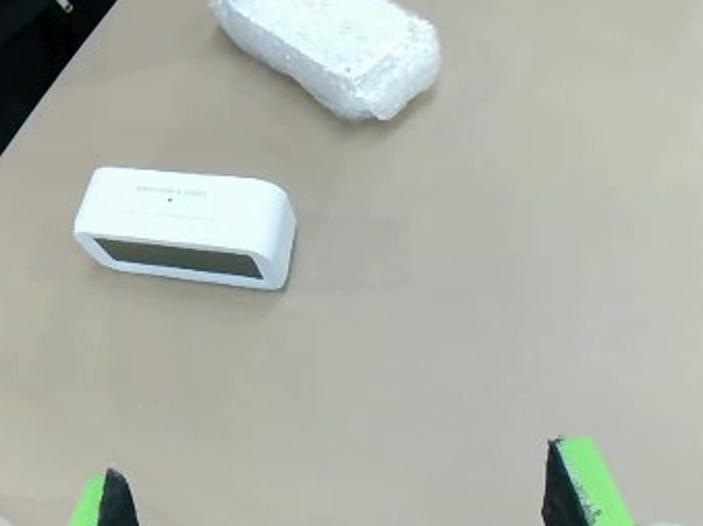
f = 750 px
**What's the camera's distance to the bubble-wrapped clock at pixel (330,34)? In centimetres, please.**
Looks like 50.6 cm.

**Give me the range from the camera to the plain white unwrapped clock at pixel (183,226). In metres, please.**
That's 0.450 m.

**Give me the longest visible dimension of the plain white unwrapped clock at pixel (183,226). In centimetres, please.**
13.9 cm or so.

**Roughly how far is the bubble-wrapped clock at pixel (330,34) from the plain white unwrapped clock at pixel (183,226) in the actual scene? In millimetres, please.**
~174 mm

